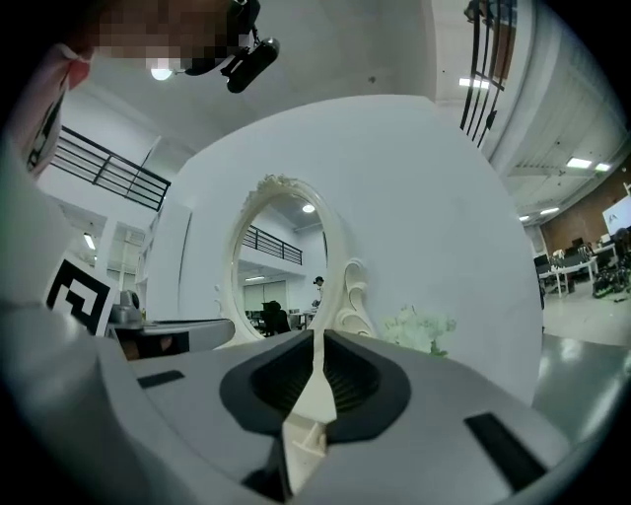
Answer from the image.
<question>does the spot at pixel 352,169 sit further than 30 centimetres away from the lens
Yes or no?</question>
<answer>Yes.</answer>
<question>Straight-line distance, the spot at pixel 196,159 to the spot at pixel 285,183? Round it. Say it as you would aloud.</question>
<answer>Two hundred sixteen centimetres.</answer>
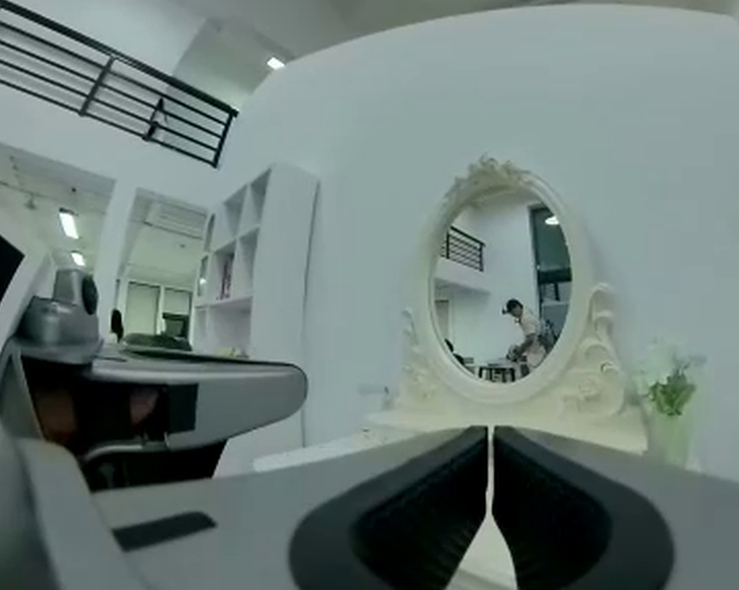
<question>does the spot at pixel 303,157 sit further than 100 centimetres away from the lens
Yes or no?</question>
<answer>Yes.</answer>
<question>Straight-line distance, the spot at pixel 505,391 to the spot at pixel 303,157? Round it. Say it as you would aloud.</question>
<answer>One hundred sixty-nine centimetres.</answer>
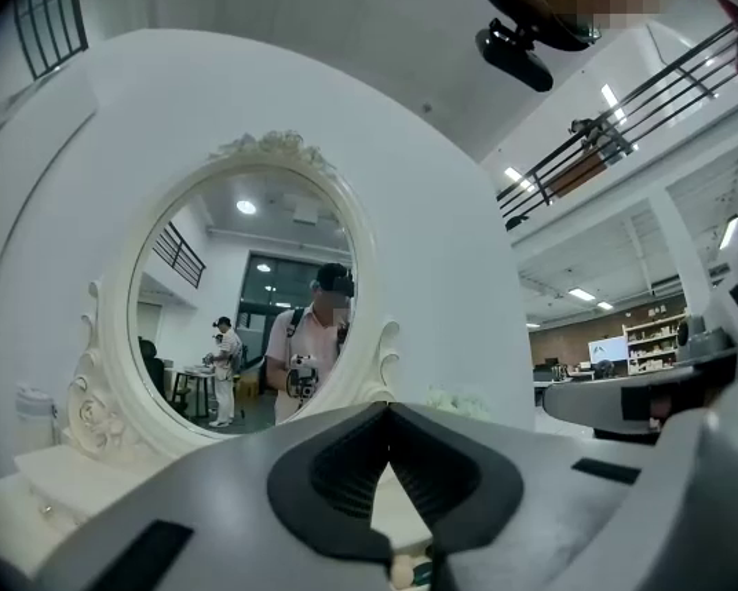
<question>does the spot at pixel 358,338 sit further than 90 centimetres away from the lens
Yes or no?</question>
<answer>No.</answer>
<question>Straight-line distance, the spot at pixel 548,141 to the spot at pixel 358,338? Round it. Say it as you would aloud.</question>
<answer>Five hundred seventy centimetres.</answer>
